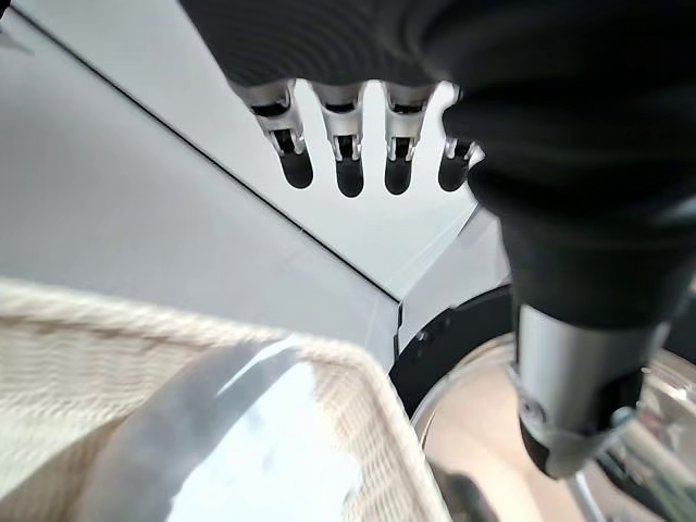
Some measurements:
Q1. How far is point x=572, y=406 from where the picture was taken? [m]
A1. 0.08 metres

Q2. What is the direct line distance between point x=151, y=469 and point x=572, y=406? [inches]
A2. 7 inches

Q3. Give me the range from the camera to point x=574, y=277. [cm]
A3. 6 centimetres

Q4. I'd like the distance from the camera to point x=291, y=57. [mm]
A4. 74 millimetres

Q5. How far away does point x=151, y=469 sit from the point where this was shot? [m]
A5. 0.15 metres

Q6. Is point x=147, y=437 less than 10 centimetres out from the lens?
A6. No

